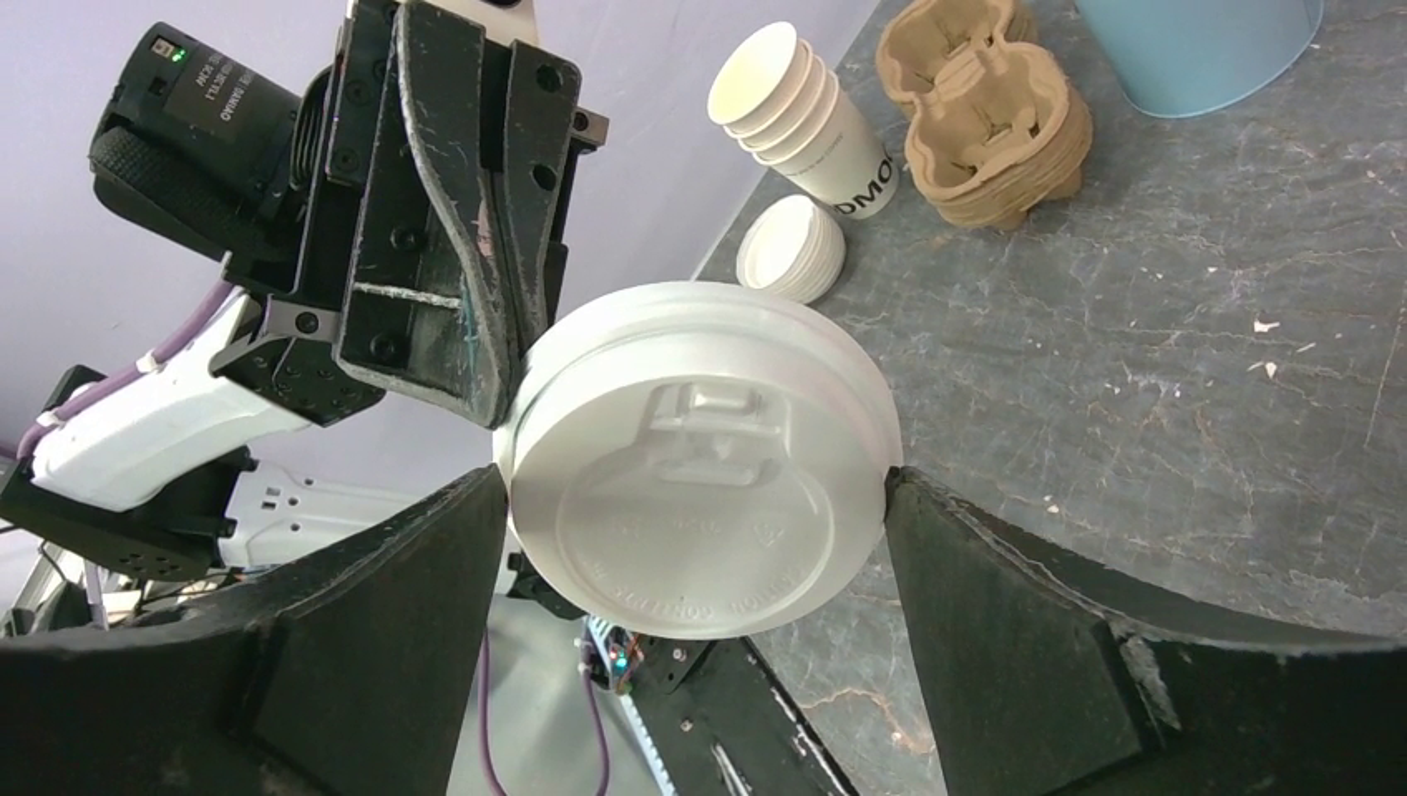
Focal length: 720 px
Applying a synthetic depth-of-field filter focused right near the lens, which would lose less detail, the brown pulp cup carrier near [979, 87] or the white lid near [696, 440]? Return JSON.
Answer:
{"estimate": "the white lid"}
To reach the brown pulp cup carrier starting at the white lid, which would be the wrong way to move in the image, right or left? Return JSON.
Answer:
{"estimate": "left"}
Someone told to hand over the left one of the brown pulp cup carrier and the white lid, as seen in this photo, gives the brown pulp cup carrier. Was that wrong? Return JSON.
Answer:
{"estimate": "yes"}
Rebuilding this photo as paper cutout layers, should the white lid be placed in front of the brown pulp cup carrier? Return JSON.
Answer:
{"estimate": "yes"}
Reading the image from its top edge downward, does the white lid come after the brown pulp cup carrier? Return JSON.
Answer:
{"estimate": "yes"}
